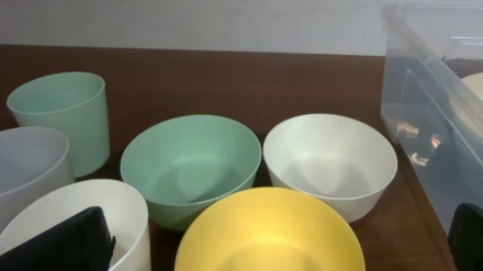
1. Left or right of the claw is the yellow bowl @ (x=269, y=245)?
Left
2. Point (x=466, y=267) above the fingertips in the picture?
No
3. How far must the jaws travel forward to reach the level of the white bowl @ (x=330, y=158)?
241 millimetres
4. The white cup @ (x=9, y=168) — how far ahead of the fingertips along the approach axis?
151 millimetres
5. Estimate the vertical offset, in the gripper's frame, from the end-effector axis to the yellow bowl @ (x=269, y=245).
Down 157 millimetres
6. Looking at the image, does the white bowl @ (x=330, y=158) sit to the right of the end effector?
Yes
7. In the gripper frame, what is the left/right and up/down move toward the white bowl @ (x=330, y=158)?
Right 50 millimetres and down 151 millimetres
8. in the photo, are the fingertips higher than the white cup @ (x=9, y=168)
No
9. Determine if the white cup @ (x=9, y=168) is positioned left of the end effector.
Yes
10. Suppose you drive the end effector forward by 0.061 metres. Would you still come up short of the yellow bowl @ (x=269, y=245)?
Yes
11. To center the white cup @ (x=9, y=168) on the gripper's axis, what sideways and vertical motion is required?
Left 214 millimetres and down 97 millimetres
